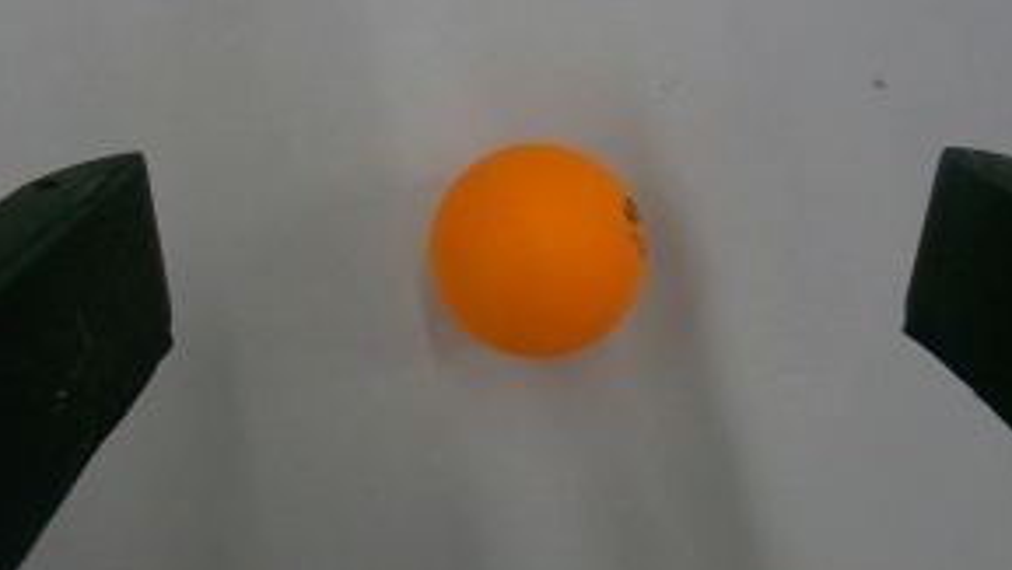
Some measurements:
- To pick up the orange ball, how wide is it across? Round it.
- 0.04 m
